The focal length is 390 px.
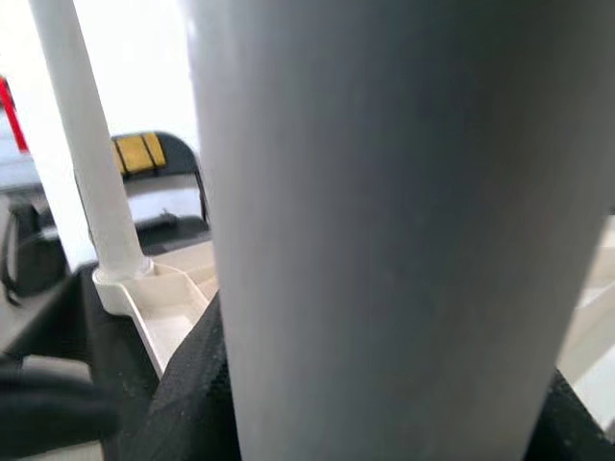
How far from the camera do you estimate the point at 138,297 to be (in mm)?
371

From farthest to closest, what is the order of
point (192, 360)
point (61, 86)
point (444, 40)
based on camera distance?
point (61, 86) > point (192, 360) > point (444, 40)

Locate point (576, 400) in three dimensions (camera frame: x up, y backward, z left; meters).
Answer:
(-0.028, -0.064, -0.044)

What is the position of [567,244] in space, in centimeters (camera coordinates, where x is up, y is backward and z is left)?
(-0.2, -4.9, -3.3)

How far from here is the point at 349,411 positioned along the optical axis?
57 millimetres

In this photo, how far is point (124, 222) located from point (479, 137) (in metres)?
0.395

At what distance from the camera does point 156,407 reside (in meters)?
0.059

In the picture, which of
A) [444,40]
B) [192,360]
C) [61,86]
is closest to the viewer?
[444,40]

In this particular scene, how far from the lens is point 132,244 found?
388 millimetres

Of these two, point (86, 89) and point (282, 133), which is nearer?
point (282, 133)

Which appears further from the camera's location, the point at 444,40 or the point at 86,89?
the point at 86,89

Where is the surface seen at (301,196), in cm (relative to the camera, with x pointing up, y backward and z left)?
(0.4, -4.6, 0.1)

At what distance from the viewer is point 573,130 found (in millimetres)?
42

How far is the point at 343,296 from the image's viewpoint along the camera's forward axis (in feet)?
0.163

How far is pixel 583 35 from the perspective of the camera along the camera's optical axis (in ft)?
0.127

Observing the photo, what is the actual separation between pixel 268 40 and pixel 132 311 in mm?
370

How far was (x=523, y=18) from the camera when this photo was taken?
37mm

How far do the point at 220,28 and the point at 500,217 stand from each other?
3.8cm

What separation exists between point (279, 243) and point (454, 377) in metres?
0.031

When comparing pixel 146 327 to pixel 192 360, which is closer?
pixel 192 360

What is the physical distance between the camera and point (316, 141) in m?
0.043

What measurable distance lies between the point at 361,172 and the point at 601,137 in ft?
0.089

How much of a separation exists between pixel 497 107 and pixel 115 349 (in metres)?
0.377
